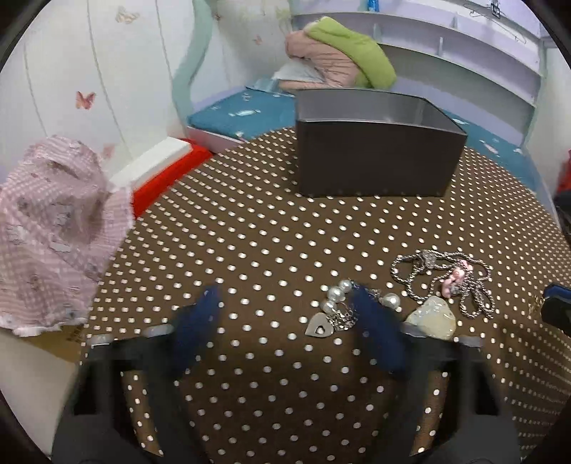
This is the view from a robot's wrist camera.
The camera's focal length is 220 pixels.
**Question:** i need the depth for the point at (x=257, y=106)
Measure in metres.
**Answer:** 1.092

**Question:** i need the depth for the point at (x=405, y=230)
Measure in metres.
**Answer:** 0.149

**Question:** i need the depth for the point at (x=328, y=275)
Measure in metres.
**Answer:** 0.133

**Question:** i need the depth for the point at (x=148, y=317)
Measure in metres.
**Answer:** 0.121

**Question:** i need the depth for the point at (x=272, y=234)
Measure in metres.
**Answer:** 0.158

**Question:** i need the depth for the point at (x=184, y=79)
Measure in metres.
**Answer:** 0.979

